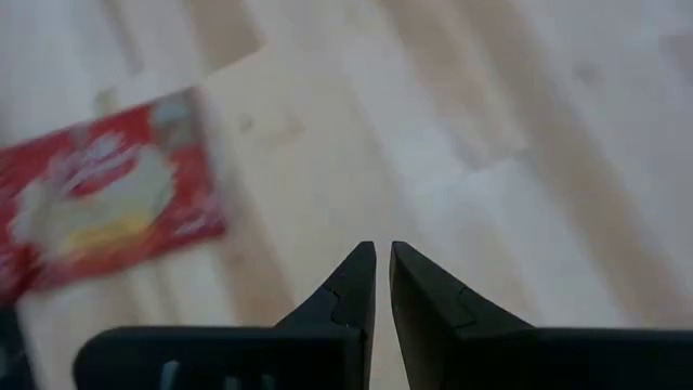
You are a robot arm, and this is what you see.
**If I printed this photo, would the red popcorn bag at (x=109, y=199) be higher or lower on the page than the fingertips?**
Higher.

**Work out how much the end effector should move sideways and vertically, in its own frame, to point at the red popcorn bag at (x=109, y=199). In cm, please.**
Left 18.5 cm and down 3.4 cm.

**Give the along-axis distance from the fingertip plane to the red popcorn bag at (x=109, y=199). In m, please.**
Roughly 0.140 m.

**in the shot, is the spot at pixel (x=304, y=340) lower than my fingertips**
Yes.

